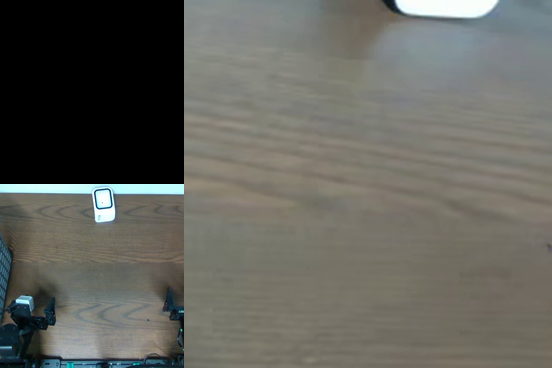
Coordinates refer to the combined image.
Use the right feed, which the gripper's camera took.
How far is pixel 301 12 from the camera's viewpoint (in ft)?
1.57

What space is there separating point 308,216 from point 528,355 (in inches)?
4.50

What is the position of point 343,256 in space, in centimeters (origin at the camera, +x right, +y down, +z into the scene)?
(-1.2, 3.3, 32.6)

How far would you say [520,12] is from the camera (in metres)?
0.58

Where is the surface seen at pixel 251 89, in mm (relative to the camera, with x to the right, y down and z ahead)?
(-67, -53, 398)

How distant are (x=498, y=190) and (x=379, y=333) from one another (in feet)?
0.43

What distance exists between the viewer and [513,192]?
404 millimetres

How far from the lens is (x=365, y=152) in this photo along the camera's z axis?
1.274 feet

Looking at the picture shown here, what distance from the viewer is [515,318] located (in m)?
0.33

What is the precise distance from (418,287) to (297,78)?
156 mm

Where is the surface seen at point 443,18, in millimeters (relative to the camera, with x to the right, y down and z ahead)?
(51, -119, 536)

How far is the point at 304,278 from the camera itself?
30.9 centimetres

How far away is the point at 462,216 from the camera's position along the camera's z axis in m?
0.38

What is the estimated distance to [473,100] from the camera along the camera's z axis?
0.46 m

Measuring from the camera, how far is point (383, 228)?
1.148 feet
